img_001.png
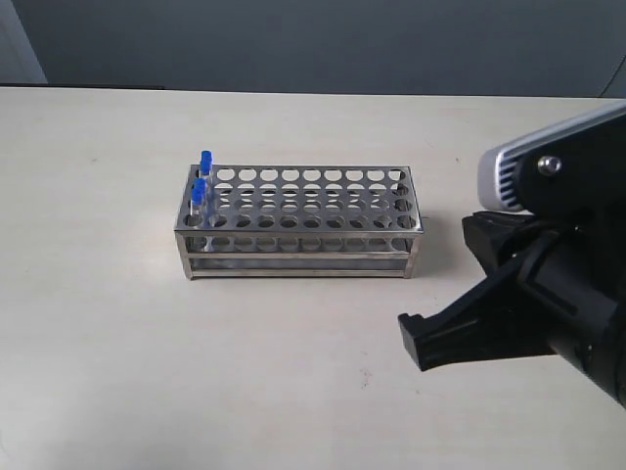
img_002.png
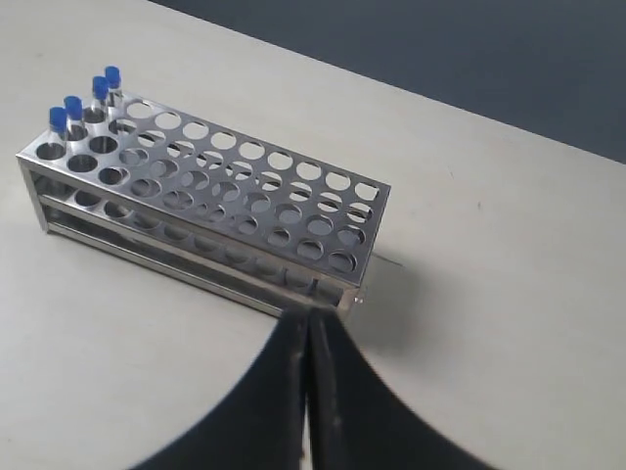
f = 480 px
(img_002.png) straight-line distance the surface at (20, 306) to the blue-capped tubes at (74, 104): 0.161 m
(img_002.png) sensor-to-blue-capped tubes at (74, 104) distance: 0.368 m
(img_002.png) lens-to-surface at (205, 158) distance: 0.403 m
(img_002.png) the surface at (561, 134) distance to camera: 0.714 m
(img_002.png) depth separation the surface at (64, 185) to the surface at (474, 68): 0.302 m
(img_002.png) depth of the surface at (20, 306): 0.376 m
